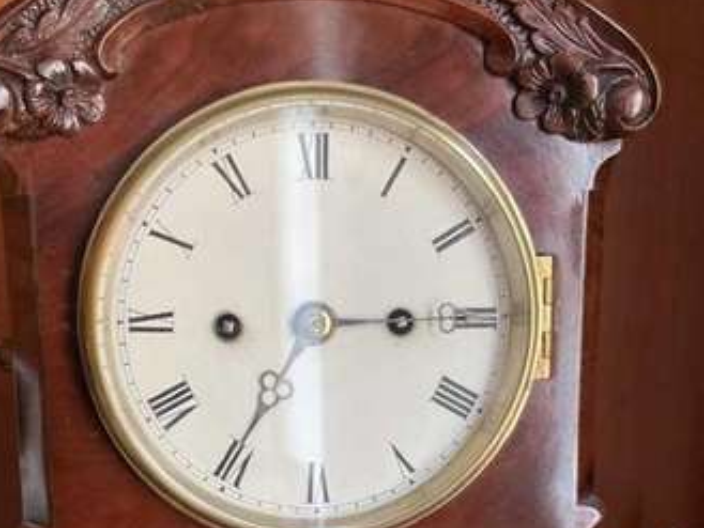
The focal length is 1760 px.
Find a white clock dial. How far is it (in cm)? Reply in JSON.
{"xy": [309, 315], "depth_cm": 67.4}
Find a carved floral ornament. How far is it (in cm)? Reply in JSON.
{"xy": [54, 50], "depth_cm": 65.5}
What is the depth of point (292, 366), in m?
0.678
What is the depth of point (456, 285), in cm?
68.0
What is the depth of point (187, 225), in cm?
66.6
